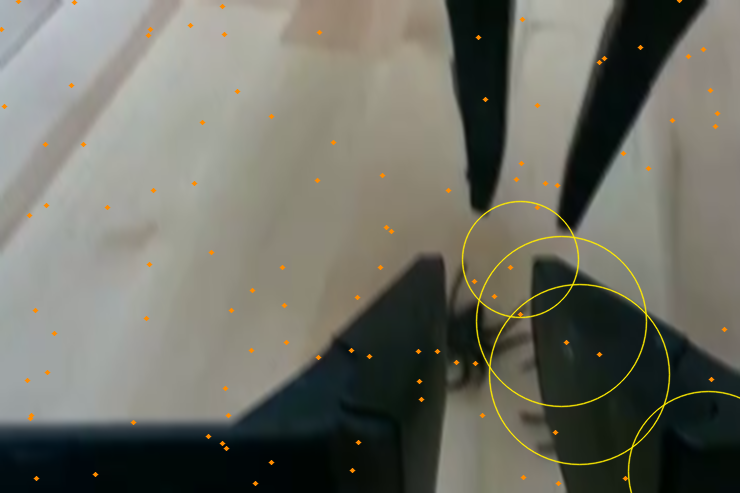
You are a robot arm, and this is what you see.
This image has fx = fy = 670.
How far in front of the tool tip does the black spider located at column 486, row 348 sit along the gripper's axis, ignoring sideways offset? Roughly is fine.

approximately 4cm

